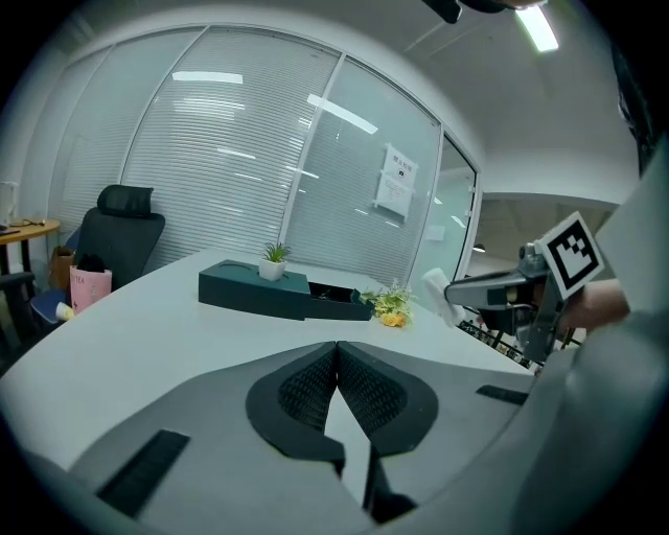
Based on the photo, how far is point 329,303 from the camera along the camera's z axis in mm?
373

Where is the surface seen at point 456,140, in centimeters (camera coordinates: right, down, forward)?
(139.4, -147.0, 125.7)

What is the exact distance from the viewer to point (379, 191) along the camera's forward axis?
3.428ft

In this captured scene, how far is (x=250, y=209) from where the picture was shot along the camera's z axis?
778mm

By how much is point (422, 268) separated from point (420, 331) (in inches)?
54.66

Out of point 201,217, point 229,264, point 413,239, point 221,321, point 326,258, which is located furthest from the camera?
point 413,239

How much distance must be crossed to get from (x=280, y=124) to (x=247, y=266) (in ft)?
2.913

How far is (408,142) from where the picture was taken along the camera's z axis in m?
1.046

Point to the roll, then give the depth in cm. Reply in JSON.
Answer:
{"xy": [438, 285], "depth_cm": 19.2}

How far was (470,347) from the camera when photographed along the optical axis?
368 millimetres

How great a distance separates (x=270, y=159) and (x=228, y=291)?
808mm

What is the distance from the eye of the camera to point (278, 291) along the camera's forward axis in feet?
1.042

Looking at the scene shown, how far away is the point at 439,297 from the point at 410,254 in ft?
4.137

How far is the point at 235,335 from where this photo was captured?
234mm

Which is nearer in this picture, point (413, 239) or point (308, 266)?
point (308, 266)

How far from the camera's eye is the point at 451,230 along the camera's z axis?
170.3 cm

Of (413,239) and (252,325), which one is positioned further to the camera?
(413,239)

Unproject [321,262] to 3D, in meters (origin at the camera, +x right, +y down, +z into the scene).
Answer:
(-0.091, -0.031, 1.023)
